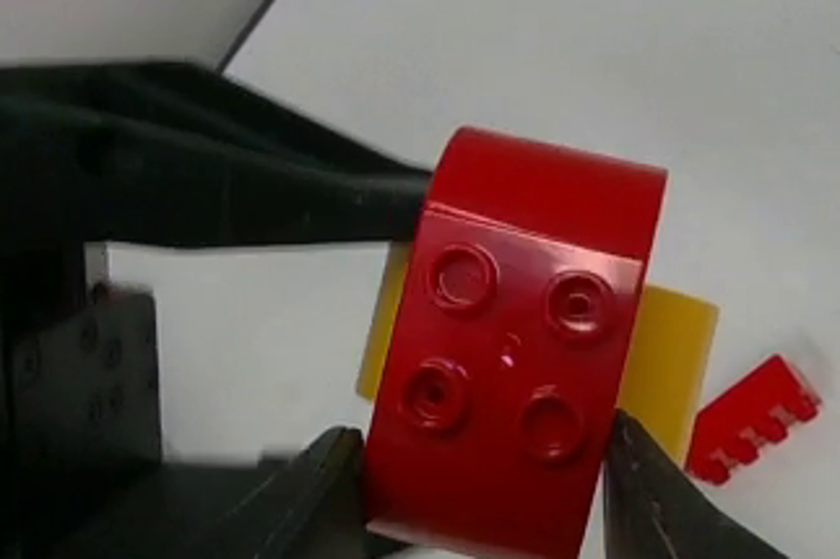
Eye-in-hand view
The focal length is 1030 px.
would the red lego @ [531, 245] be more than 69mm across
no
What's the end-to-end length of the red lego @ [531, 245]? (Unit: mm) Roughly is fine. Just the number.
58
